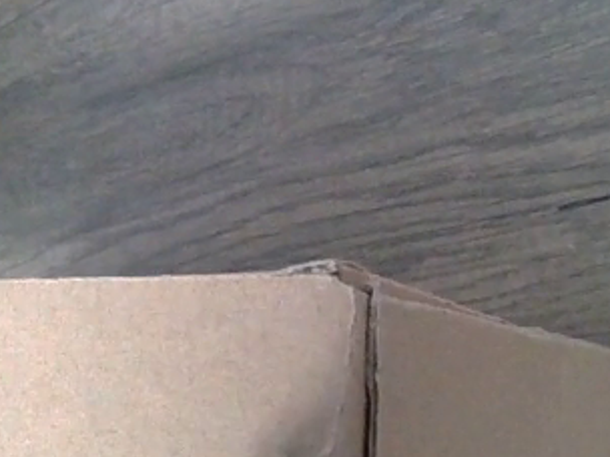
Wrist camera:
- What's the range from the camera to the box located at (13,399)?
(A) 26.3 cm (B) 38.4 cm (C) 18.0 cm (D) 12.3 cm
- (D) 12.3 cm
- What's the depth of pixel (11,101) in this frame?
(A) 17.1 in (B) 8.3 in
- (A) 17.1 in
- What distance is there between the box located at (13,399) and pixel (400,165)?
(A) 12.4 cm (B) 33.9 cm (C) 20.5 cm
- (C) 20.5 cm
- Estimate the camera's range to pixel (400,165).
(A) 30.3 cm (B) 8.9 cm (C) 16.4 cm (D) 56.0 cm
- (A) 30.3 cm
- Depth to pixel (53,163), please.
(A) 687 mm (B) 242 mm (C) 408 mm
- (C) 408 mm
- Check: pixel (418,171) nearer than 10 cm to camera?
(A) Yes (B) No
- (B) No
